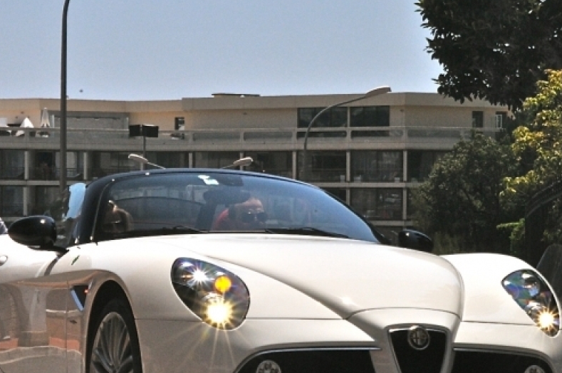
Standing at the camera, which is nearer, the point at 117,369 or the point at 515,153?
the point at 117,369

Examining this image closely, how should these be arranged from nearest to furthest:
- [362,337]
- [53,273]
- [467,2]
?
1. [362,337]
2. [53,273]
3. [467,2]

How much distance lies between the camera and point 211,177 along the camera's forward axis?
8903 mm

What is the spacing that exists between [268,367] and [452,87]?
4827 centimetres

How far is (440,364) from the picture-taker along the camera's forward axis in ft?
23.9

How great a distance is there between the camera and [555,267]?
12098 millimetres

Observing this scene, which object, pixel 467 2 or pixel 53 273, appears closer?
pixel 53 273

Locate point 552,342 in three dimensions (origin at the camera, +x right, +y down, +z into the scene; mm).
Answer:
(1210, 694, 7686)

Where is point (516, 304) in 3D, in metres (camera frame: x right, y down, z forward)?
(1.06, 0.53, 7.77)

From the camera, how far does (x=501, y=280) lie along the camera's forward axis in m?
7.95

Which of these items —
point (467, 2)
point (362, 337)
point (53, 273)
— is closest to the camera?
point (362, 337)

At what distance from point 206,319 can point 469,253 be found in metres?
1.75

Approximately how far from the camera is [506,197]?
205ft

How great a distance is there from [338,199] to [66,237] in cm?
147

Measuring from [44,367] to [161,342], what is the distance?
1.46 meters

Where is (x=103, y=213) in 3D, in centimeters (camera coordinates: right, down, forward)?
(-89, 13, 865)

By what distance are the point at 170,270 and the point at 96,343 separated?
2.12 ft

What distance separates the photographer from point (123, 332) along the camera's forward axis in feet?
25.0

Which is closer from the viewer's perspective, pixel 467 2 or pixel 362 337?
pixel 362 337

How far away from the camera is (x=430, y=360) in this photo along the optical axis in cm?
728

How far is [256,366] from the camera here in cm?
716

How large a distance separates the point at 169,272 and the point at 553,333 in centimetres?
175

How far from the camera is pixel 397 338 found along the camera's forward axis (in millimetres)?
7234
